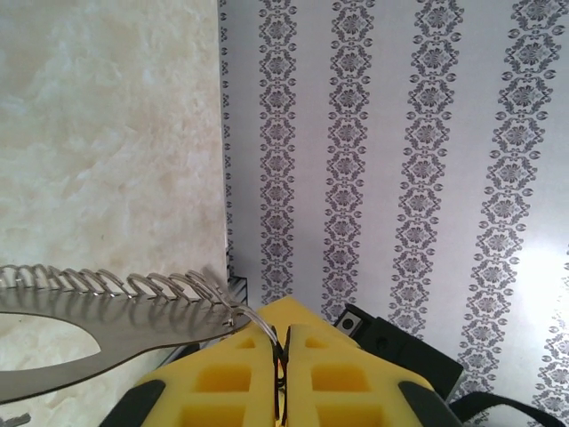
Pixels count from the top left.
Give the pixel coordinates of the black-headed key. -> No black-headed key in this image.
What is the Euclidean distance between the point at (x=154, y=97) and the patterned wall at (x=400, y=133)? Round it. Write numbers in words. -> Forty centimetres.
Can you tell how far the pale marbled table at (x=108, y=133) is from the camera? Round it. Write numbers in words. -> Thirty-six centimetres.
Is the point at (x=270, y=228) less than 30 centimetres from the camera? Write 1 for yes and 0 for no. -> 0
